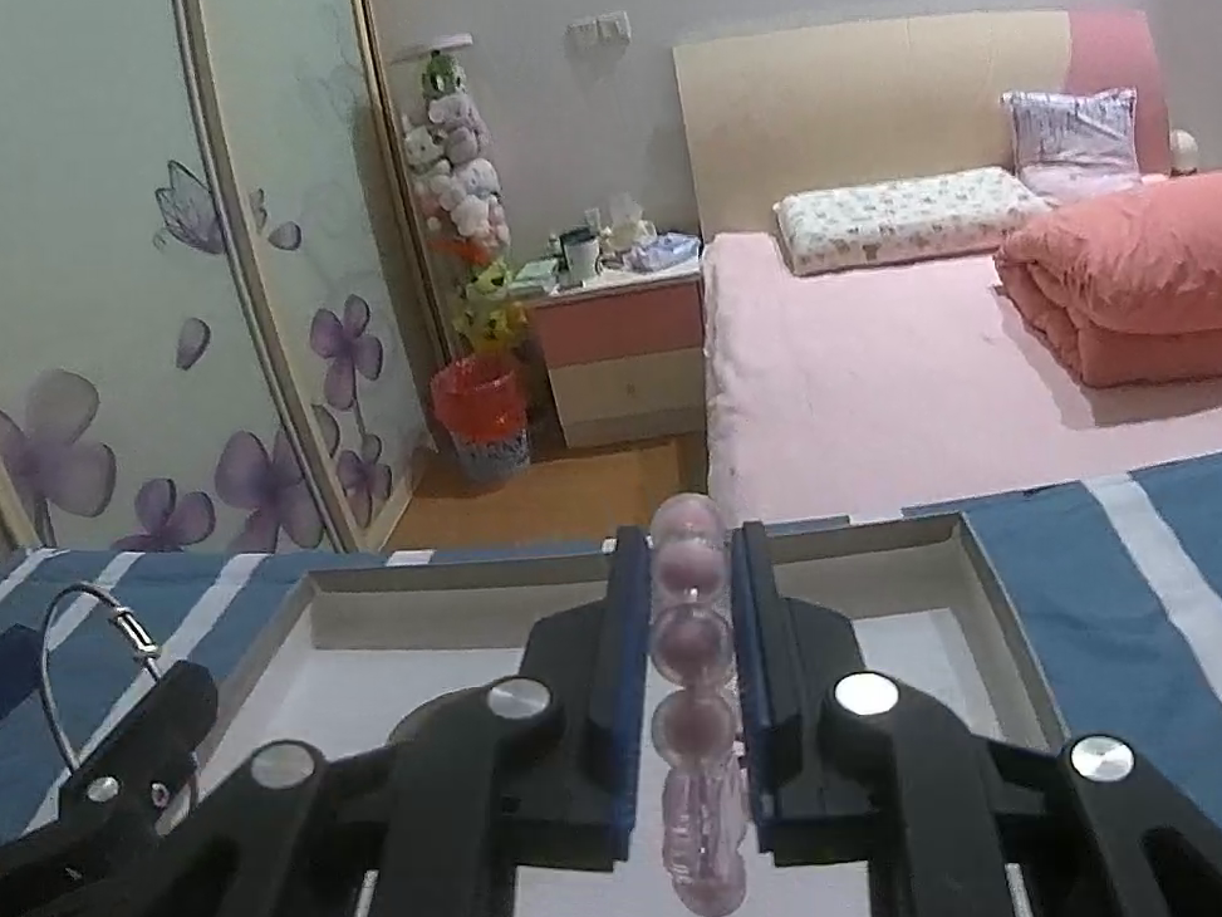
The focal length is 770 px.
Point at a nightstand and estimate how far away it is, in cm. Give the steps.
Location: (619, 338)
Opposite edges: (611, 269), (634, 439)
Span in pixels = √((634 - 611)² + (439 - 269)²) = 172 px
True span ≈ 46.3 cm
Depth = focal length × true span / span in pixels = 770 × 46.3 / 172 = 207.3 cm
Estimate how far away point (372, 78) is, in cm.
201.2
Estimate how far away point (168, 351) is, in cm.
115.5
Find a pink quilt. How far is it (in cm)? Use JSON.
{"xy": [864, 395], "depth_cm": 118.2}
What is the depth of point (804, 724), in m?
0.07
